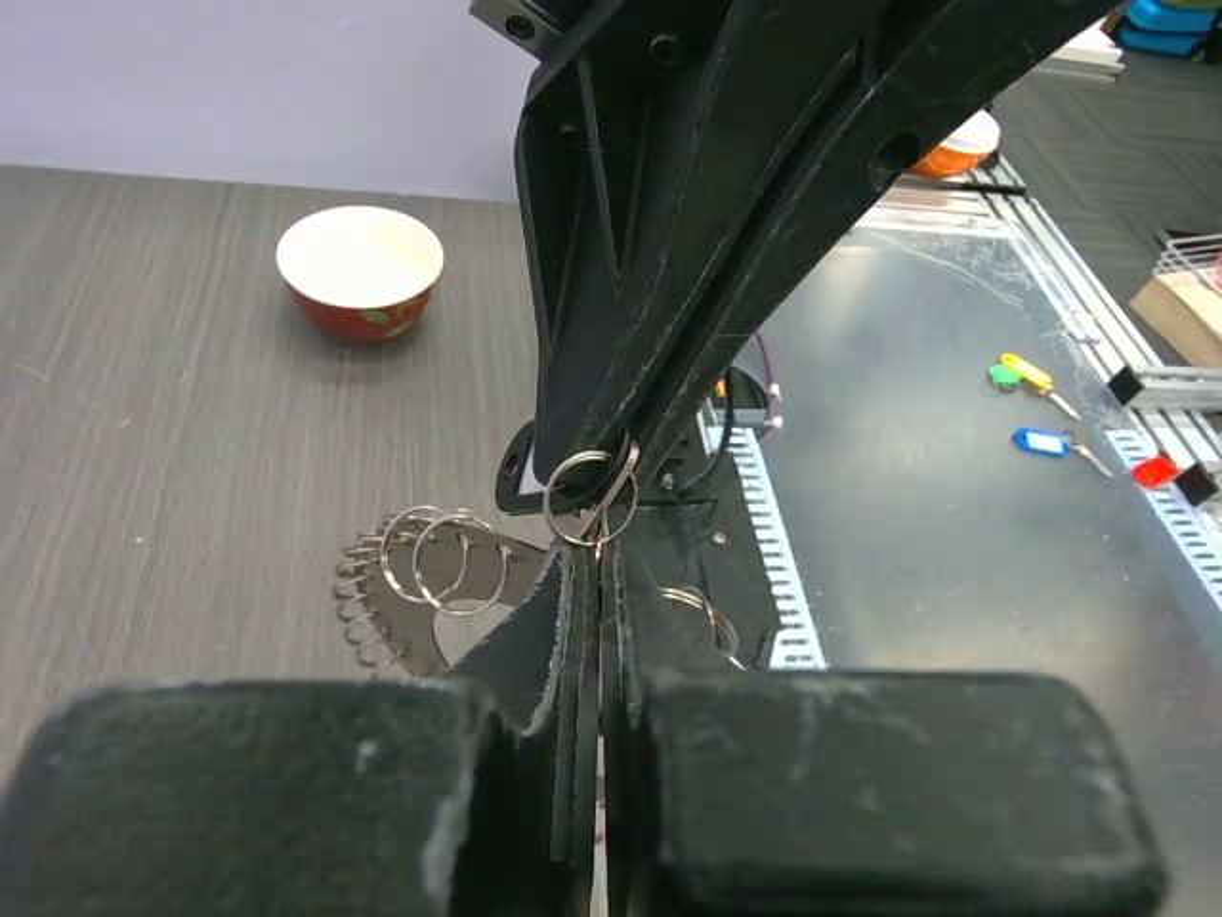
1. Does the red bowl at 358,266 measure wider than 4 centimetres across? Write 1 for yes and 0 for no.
1
